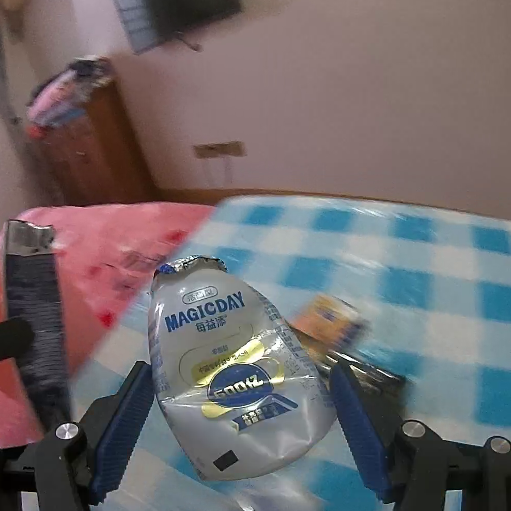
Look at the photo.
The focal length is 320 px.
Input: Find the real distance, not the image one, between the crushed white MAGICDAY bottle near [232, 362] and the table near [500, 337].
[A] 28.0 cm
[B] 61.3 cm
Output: A
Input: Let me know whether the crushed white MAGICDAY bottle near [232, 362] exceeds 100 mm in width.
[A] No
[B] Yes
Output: A
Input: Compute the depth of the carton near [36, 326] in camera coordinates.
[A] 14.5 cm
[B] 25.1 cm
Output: A
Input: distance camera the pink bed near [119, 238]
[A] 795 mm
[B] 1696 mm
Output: A
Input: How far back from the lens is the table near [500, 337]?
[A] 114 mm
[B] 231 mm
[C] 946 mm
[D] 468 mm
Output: B
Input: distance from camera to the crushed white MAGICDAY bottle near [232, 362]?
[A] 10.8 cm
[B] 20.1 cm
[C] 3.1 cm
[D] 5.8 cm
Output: A
